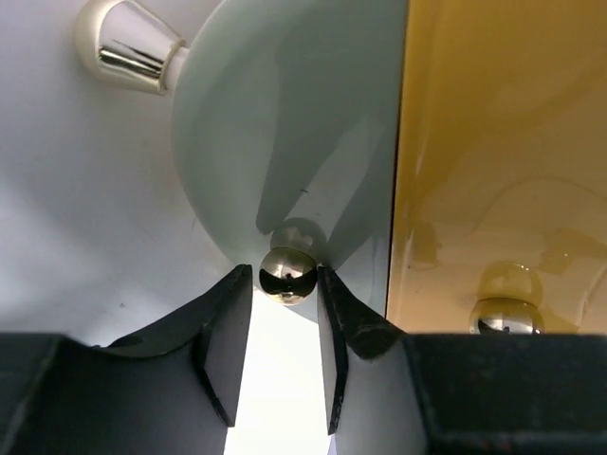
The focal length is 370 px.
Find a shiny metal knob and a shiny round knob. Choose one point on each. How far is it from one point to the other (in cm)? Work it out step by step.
Shiny metal knob: pixel (127, 47), depth ≈ 10.3 cm
Shiny round knob: pixel (287, 270), depth ≈ 13.5 cm
Difference in the image plane ≈ 7.9 cm
Depth difference = 13.5 - 10.3 = 3.2 cm
Straight-line distance = √(difference in the image plane² + depth difference²) = √(7.9² + 3.2²) = 8.5 cm
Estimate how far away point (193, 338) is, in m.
0.077
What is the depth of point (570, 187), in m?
0.083
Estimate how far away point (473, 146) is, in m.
0.080
